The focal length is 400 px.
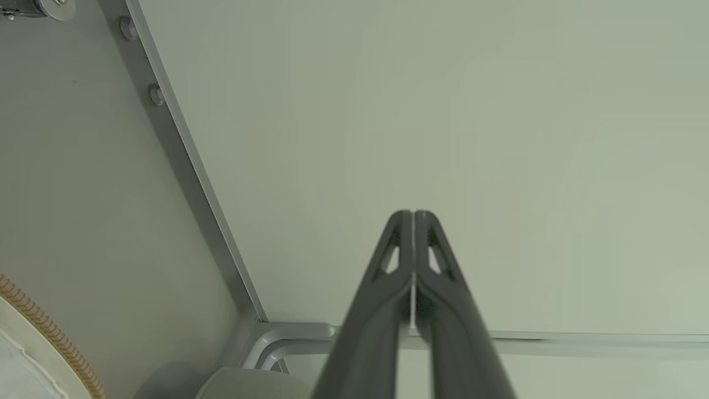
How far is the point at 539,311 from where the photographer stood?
78.5 cm

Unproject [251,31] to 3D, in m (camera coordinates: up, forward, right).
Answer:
(0.240, 0.575, -0.144)

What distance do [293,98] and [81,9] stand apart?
0.319 meters

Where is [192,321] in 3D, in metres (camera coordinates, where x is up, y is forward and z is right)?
(-0.245, 0.825, -0.323)

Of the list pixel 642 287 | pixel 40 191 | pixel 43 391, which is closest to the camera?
pixel 43 391

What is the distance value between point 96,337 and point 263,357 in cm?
42.6

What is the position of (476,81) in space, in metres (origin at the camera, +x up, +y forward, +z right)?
(0.170, 0.544, 0.176)

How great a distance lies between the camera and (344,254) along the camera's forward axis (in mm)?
794

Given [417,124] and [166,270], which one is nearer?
[417,124]

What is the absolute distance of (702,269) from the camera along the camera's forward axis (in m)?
0.632

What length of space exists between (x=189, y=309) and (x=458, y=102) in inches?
25.79

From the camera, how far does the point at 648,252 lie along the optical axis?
2.101ft

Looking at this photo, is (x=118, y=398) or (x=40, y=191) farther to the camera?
(x=118, y=398)

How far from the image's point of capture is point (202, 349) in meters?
0.860

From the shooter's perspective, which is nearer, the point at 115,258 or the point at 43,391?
the point at 43,391

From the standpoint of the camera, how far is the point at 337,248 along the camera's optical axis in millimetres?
787

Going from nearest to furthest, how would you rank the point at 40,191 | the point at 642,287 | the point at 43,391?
1. the point at 43,391
2. the point at 40,191
3. the point at 642,287

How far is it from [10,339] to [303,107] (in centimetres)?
43.8

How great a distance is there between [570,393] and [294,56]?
100.1 cm

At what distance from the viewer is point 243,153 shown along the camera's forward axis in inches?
27.44

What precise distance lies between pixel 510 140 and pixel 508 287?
0.334 metres

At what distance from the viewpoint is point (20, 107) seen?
0.513m

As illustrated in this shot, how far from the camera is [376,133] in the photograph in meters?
0.627
